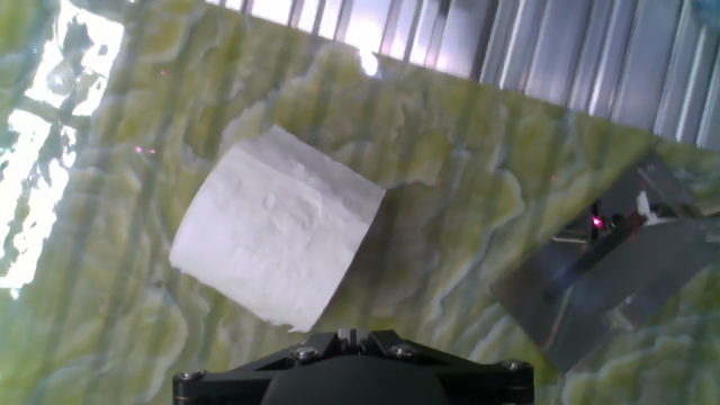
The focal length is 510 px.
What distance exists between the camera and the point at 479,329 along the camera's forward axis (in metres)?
0.428

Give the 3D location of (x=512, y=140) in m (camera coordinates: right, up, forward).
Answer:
(0.126, 0.049, 0.431)

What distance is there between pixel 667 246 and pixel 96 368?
48.5 centimetres

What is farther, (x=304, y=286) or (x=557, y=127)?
(x=557, y=127)

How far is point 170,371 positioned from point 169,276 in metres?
0.078

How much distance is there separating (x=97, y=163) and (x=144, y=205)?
0.051 m

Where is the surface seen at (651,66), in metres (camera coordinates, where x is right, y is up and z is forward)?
(0.248, 0.113, 0.439)

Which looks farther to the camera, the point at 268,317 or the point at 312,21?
the point at 312,21

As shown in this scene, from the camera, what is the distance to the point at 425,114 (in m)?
0.429

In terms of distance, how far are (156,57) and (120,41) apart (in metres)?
0.032

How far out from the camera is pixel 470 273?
429 mm

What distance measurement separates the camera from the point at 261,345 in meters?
0.422

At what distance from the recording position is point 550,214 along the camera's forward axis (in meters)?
0.431

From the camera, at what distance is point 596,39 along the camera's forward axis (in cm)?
43.8

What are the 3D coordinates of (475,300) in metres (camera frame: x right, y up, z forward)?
(0.094, -0.087, 0.428)

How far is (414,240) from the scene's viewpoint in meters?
0.427

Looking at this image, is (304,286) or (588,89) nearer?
(304,286)

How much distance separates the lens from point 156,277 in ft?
1.375

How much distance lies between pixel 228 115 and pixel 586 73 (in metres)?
0.305

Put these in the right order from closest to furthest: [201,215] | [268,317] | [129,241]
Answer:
[201,215] → [268,317] → [129,241]

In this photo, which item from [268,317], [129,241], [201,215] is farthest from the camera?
[129,241]

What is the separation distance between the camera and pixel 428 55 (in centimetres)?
43.1

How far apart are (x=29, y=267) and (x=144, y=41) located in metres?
0.207
